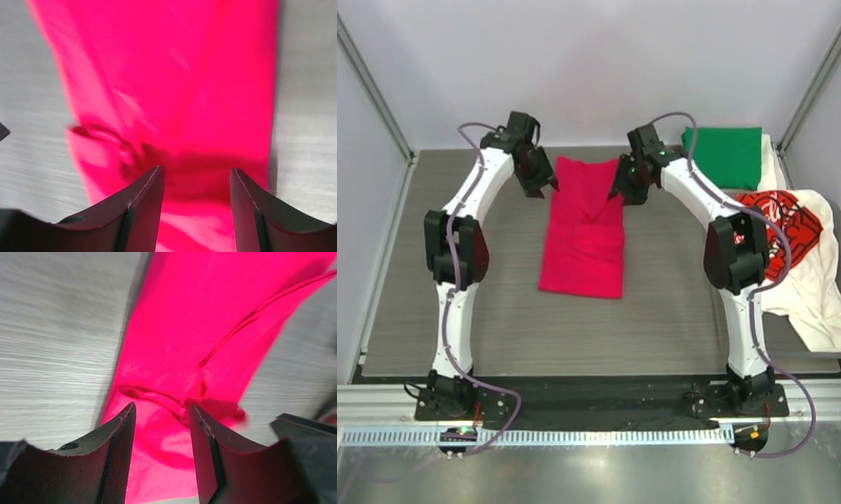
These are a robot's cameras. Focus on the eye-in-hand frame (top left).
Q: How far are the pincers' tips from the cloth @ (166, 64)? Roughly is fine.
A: 10cm
